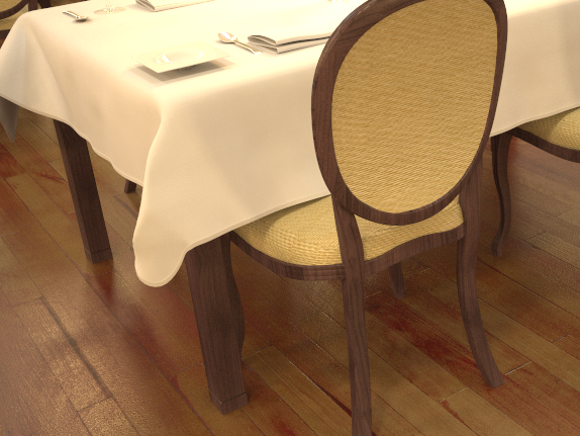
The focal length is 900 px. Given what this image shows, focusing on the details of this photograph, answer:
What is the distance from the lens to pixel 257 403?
2.06 metres

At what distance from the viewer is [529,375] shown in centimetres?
203

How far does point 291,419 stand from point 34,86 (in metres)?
1.12

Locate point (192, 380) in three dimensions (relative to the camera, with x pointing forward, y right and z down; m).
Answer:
(2.17, -0.23, 0.39)

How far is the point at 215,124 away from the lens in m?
1.73

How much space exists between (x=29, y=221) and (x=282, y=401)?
1.43 m

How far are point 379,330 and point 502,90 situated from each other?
0.68 metres

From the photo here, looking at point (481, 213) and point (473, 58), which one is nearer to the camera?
point (473, 58)

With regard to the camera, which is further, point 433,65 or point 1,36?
point 1,36

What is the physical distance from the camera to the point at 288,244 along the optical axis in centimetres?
178

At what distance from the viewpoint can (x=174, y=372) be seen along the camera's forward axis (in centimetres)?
221

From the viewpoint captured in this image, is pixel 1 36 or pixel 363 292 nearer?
pixel 363 292

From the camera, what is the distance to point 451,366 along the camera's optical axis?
209 cm

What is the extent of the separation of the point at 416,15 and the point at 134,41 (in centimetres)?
82

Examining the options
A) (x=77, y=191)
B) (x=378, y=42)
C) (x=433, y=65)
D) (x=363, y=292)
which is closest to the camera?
(x=378, y=42)

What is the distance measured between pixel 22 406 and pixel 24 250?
0.85 metres

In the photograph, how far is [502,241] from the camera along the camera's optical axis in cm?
252

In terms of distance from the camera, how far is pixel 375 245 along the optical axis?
174 cm

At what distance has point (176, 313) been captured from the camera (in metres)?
2.46

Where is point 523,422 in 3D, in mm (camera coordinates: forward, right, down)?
(1883, 501, 438)

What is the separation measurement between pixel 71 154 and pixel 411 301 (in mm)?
1061

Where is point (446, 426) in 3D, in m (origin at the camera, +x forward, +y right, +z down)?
(1.90, 0.34, 0.45)

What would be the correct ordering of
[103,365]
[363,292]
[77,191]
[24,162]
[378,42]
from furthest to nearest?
[24,162]
[77,191]
[103,365]
[363,292]
[378,42]
